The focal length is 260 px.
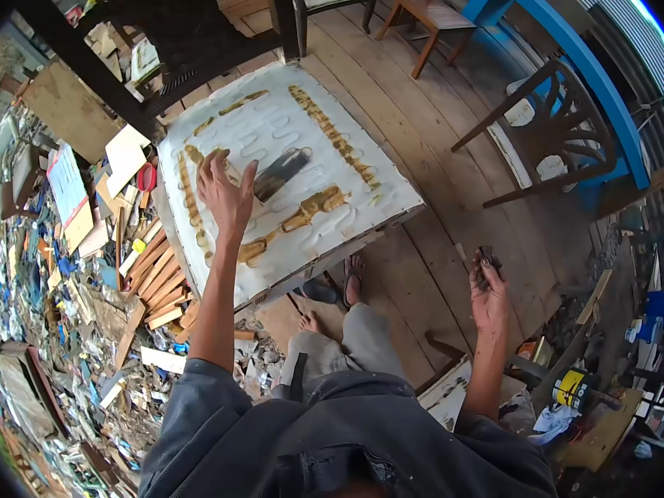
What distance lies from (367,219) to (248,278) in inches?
9.87

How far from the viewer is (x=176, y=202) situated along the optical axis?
1.511 feet

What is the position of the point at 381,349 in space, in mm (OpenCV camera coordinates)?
(129, 263, 627)

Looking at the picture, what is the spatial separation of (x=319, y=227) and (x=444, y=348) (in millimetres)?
1020

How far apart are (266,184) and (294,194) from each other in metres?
0.054

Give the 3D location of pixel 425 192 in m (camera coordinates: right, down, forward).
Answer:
(0.538, -0.321, 1.376)

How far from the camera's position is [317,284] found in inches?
48.36

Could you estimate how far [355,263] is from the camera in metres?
1.251

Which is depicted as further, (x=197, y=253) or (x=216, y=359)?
(x=197, y=253)

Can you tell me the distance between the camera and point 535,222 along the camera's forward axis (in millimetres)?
1388

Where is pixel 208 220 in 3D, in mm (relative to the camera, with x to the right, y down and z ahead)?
(-238, -54, 454)

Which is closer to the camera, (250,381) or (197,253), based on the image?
(197,253)

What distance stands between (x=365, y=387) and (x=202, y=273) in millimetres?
404

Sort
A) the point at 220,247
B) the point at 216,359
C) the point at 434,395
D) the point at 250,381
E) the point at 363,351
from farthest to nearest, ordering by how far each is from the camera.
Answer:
the point at 250,381
the point at 434,395
the point at 363,351
the point at 220,247
the point at 216,359

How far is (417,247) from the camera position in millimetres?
1371

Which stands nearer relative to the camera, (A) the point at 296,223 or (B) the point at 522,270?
(A) the point at 296,223

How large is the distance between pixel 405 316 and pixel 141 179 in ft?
6.003

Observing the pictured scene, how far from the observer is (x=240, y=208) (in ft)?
1.278

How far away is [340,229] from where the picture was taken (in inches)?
18.72

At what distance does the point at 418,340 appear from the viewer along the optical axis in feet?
4.193

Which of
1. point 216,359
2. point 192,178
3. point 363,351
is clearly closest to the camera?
point 216,359

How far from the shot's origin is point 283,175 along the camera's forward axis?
0.453 m

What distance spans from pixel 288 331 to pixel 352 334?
24.46 inches
